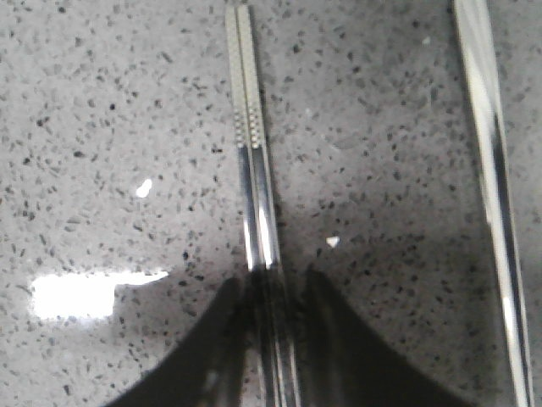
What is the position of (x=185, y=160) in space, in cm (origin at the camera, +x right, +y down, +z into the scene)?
(-2.5, -1.0, 12.4)

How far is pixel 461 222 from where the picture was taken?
4.87 inches

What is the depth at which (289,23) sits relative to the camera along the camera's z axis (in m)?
0.12

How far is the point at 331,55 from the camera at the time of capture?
0.400 feet

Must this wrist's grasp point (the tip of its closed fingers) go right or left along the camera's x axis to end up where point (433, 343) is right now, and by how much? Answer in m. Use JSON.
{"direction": "right", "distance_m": 0.046}

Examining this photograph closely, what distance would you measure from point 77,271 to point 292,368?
2.79 inches

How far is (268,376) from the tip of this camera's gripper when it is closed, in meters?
0.03

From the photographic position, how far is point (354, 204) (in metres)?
0.12

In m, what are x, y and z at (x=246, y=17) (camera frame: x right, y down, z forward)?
(-0.006, -0.051, 0.122)

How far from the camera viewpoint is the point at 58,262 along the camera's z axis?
126mm

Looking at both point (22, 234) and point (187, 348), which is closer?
point (187, 348)

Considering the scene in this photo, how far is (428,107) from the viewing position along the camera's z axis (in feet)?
0.40

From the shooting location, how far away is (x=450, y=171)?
0.12 metres

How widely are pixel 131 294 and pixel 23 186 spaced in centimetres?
4.6

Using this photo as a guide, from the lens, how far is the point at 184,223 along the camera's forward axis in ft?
0.41

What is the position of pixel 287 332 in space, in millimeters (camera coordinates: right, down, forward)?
(6, 42, 125)

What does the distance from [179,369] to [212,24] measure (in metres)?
0.09

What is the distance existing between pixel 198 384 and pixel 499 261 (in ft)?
0.32

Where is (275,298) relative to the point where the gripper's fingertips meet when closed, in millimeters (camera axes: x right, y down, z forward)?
(-1, -1, 8)

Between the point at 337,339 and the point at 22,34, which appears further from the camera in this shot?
the point at 22,34

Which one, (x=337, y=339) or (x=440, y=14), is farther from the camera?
(x=440, y=14)

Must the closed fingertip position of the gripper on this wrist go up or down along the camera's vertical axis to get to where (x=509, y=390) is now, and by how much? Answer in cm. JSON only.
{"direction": "down", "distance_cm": 2.7}

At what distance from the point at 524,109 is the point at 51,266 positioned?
0.15 metres

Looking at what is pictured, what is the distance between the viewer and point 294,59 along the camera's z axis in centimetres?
12.2

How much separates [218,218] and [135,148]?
0.105 feet
